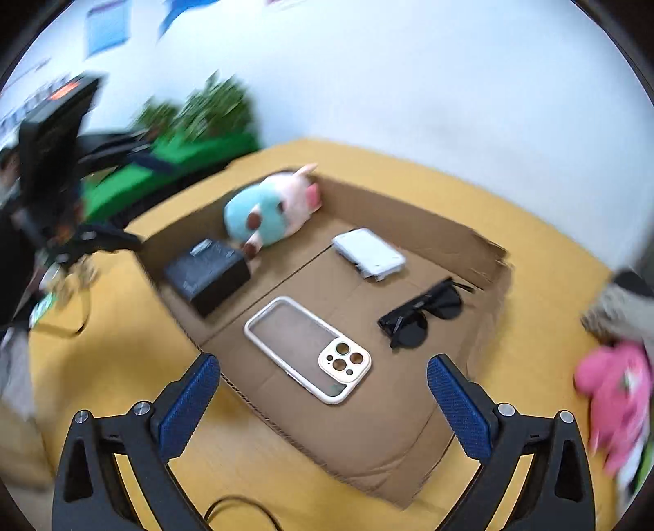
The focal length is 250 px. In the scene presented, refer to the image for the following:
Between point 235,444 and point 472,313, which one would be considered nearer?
point 235,444

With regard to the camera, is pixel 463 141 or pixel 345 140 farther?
pixel 345 140

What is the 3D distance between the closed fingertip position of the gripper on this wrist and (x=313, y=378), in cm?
15.4

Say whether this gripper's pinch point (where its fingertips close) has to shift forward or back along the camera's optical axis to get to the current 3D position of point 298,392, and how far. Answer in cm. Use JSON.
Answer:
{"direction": "forward", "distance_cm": 12.5}

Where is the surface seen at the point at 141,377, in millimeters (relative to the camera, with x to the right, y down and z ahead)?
(-250, 131, 255)

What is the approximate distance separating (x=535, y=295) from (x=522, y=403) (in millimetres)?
233

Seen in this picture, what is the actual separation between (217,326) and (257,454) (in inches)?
6.92

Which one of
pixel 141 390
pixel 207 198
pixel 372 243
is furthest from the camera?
pixel 207 198

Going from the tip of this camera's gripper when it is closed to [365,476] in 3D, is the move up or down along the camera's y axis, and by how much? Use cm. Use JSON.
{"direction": "down", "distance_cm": 15.4}

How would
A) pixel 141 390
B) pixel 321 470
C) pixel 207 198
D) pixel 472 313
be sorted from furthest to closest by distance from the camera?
pixel 207 198 > pixel 472 313 > pixel 141 390 > pixel 321 470

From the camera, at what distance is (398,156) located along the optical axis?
2.568 ft

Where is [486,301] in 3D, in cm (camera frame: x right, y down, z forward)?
(24.8, 3.0, 32.5)

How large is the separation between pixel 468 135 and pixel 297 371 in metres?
0.78

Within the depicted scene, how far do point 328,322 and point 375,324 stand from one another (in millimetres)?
61

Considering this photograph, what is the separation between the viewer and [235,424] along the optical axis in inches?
9.02

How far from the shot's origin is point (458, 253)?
14.63 inches

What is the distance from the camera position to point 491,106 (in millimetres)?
464

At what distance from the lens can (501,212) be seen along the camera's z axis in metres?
0.56

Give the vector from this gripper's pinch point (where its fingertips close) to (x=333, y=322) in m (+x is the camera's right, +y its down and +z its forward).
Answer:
(0.011, 0.017, 0.190)

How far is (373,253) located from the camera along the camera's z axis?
380mm

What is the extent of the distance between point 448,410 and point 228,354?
26.9 centimetres

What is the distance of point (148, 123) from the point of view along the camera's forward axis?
4.443 ft

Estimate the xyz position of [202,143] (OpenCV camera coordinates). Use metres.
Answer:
(-0.650, -0.733, 1.069)

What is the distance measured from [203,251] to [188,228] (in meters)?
0.07

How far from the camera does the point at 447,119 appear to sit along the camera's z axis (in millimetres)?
586

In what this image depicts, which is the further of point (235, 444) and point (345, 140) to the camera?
point (345, 140)

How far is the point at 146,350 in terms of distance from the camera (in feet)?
0.93
